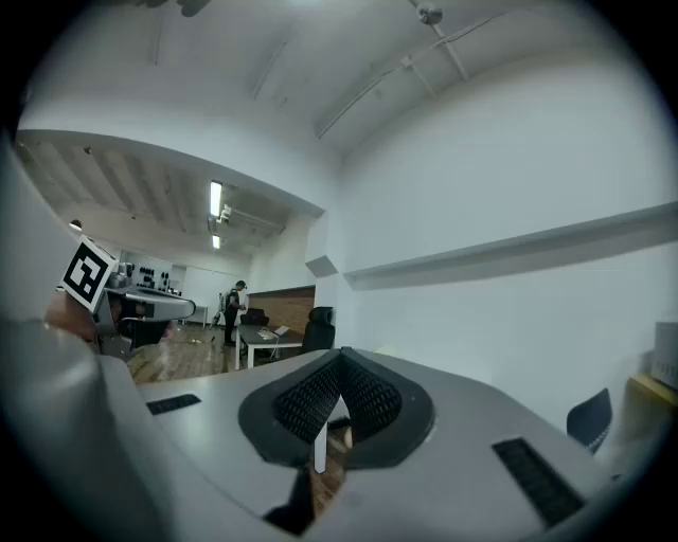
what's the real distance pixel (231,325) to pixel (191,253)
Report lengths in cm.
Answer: I get 321.5 cm.
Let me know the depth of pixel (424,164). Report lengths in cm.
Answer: Somewhere near 97.6 cm.
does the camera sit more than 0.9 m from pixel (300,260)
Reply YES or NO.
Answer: YES
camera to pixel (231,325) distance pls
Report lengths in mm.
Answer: Close to 3130 mm.
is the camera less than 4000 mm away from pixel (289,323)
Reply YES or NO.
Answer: YES
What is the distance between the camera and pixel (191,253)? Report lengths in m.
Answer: Around 4.148 m.
